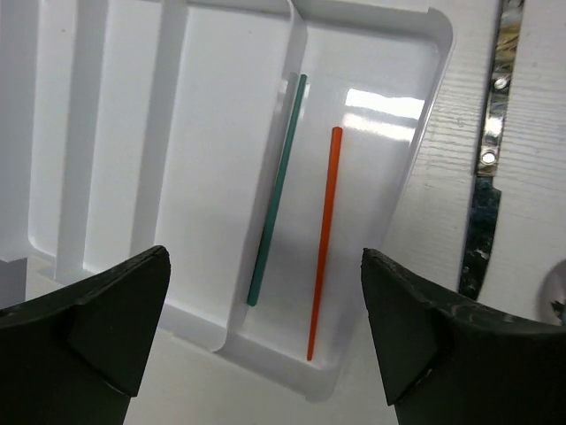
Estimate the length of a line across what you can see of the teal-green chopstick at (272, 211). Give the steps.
Physical span ≈ 19.0 cm
Endpoints: (251, 306), (303, 74)
Apparent span = √((303 − 251)² + (306 − 74)²) = 238 px
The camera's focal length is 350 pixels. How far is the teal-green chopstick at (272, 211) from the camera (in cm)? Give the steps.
Depth = focal length × physical span / apparent span = 350 × 19.0 / 238 = 27.9 cm
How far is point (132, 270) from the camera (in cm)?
11.3
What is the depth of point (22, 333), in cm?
6.5
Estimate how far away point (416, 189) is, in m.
0.25
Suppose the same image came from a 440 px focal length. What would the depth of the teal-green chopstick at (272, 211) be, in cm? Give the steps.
Depth = focal length × physical span / apparent span = 440 × 19.0 / 238 = 35.1 cm
